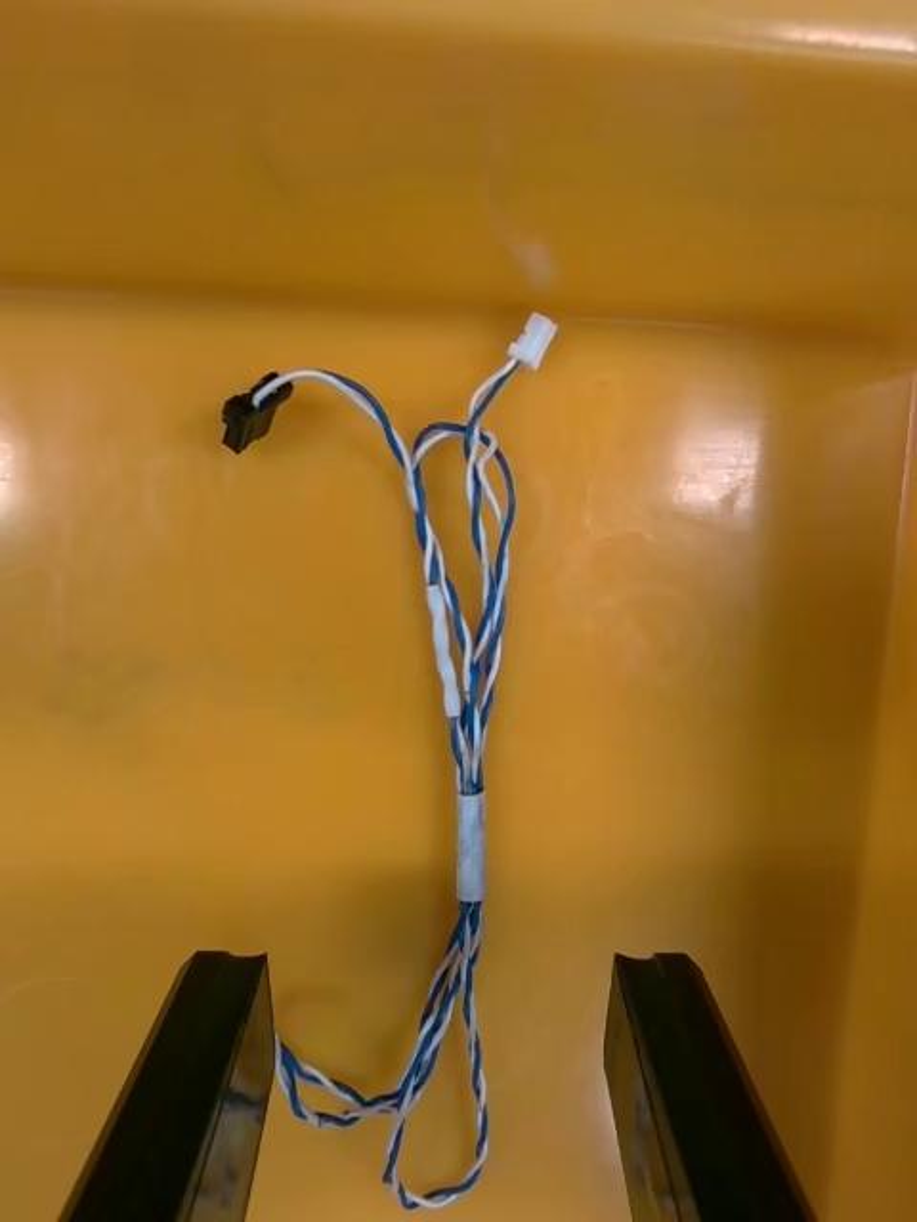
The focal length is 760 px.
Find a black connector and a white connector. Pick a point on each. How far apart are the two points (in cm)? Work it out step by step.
Black connector: at (239, 417), depth ≈ 11.5 cm
White connector: at (539, 333), depth ≈ 12.3 cm
Difference across the image ≈ 4.9 cm
Depth difference = 12.3 − 11.5 = 0.8 cm
Distance = √(difference across the image² + depth difference²) = √(4.9² + 0.8²) = 5.0 cm
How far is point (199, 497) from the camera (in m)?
0.129
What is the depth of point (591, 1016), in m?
0.143
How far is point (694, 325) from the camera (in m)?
0.130
